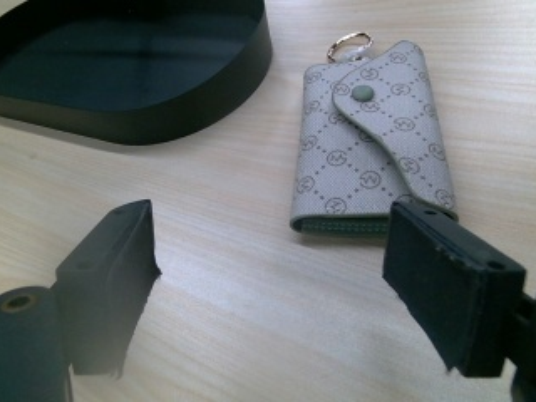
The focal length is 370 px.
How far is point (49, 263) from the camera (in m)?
0.20
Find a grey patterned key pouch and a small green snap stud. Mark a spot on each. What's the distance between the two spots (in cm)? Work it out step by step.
Grey patterned key pouch: at (372, 163), depth ≈ 15.6 cm
Small green snap stud: at (362, 92), depth ≈ 17.2 cm
Gap across the image ≈ 3.5 cm
Depth gap = 17.2 − 15.6 = 1.6 cm
Total distance = √(gap across the image² + depth gap²) = √(3.5² + 1.6²) = 3.8 cm
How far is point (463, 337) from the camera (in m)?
0.07
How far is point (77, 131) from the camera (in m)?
0.25
